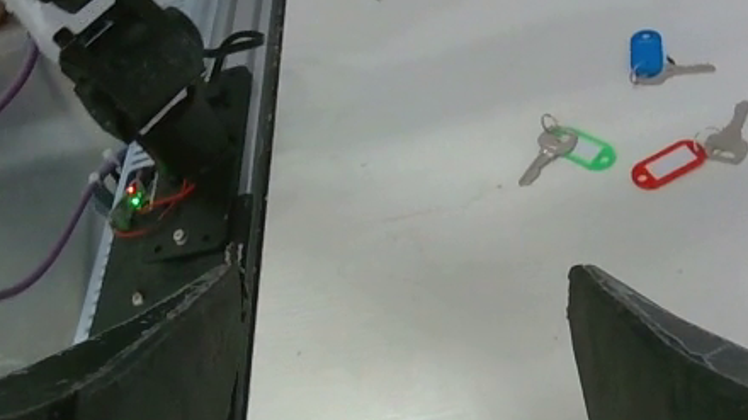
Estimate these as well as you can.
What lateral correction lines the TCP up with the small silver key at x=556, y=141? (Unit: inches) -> 4.0 inches right, roughly.
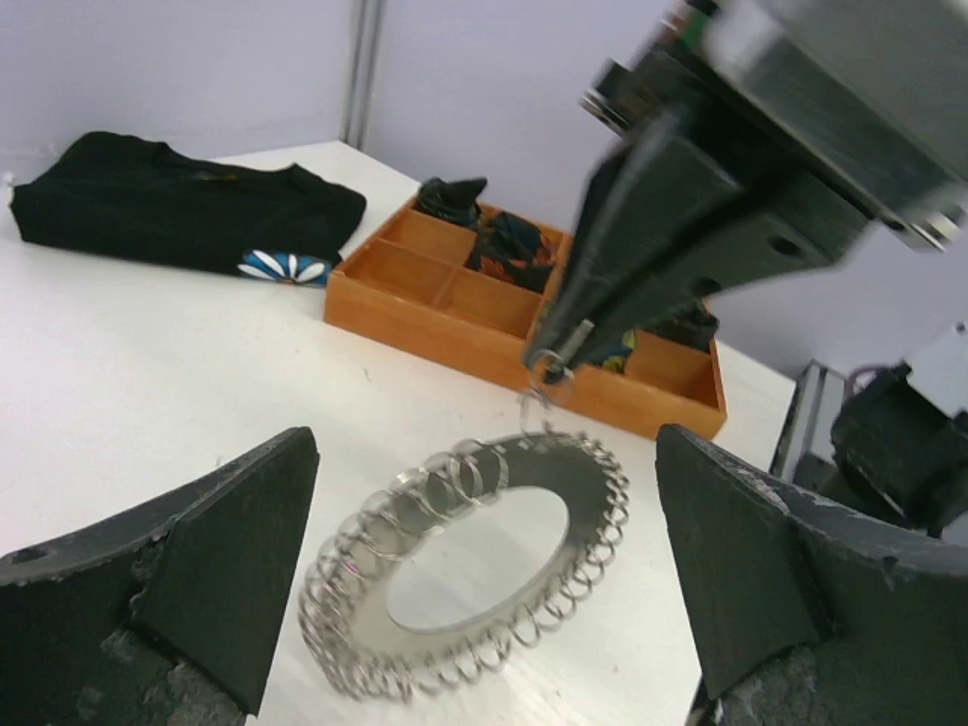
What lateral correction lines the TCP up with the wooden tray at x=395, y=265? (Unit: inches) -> 3.4 inches left, roughly.
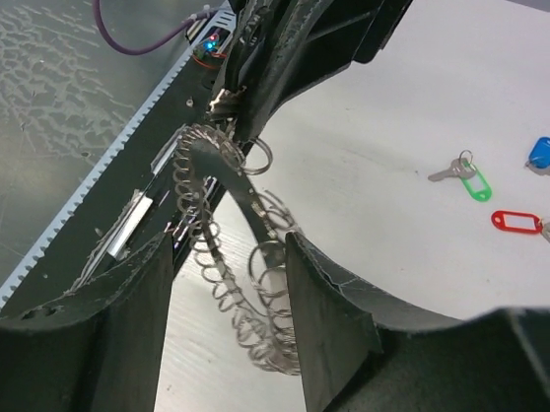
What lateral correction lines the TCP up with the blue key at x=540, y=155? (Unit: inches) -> 13.5 inches right, roughly.
